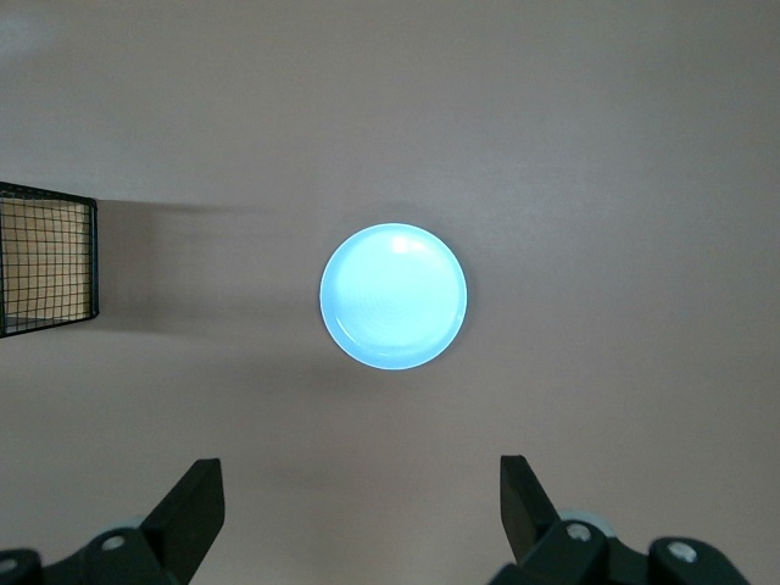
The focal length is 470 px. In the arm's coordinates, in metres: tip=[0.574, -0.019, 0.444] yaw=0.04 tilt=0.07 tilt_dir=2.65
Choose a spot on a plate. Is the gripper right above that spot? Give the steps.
Plate: at (393, 296)
Spot straight below the gripper: (403, 313)
Error right in the image ≈ -0.013 m
Error up in the image ≈ 0.021 m
Image right, in the arm's axes = (cos(yaw), sin(yaw)) = (cos(0.04), sin(0.04)) = (0.999, 0.040)
Image up, in the arm's axes = (-sin(yaw), cos(yaw)) = (-0.040, 0.999)
Move = error right × image right + error up × image up = -0.013 × (0.999, 0.040) + 0.021 × (-0.040, 0.999) = (-0.014, 0.020) m
Target = tip + move = (0.574, -0.019) + (-0.014, 0.020) = (0.560, 0.001) m
Length of the move = √((-0.014)² + 0.020²) = 0.024 m
Lined up (within 0.02 m)? 0.024 ≥ 0.02, so no
